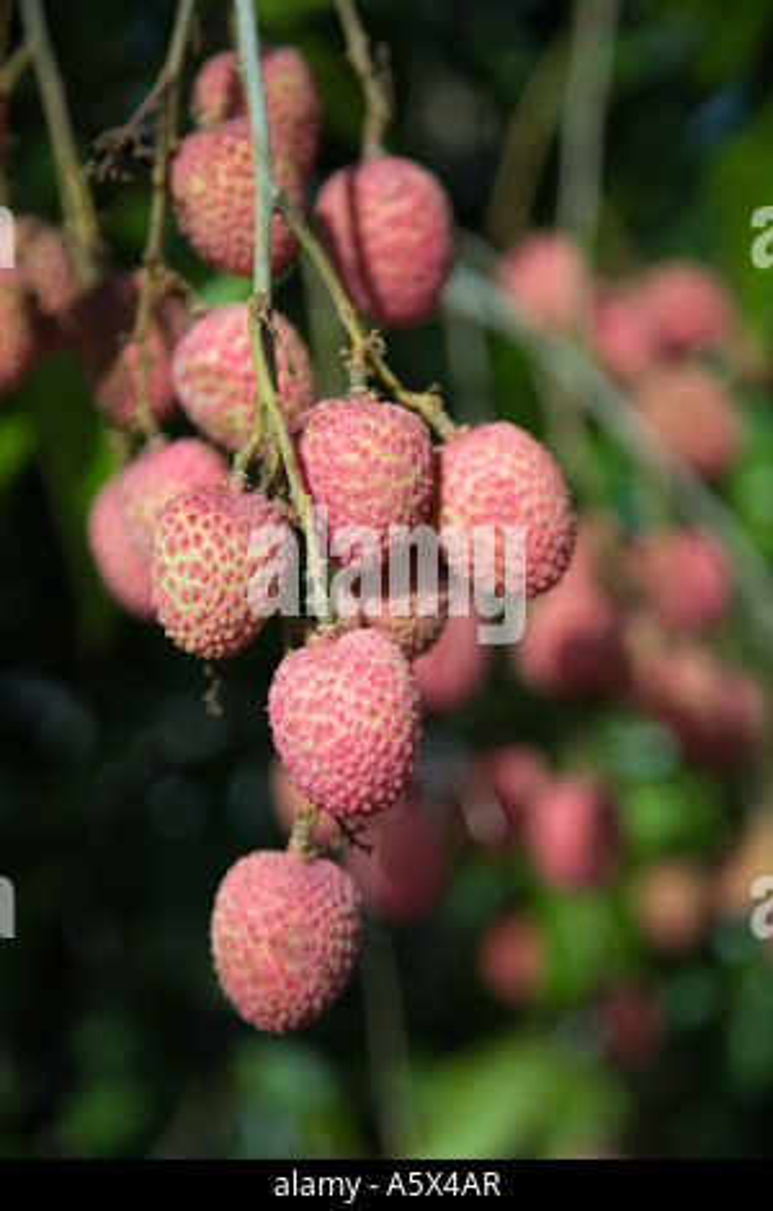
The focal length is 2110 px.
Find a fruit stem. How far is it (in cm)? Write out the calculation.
Pixel: (362, 338)
Edges: (279, 197), (444, 439)
Size in pixels = sqrt((444 - 279)^2 + (439 - 197)^2) = 293 px
Real size: about 5.6 cm
Depth = focal length * real size / size in pixels = 2110 * 5.6 / 293 = 40.3 cm
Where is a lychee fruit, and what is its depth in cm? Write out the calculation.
Pixel: (284, 936)
Edges: (274, 1031), (292, 851)
Size in pixels = sqrt((292 - 274)^2 + (1031 - 851)^2) = 181 px
Real size: about 3.5 cm
Depth = focal length * real size / size in pixels = 2110 * 3.5 / 181 = 40.8 cm
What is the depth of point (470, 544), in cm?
41.1
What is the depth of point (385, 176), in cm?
46.3
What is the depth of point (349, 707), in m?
0.366
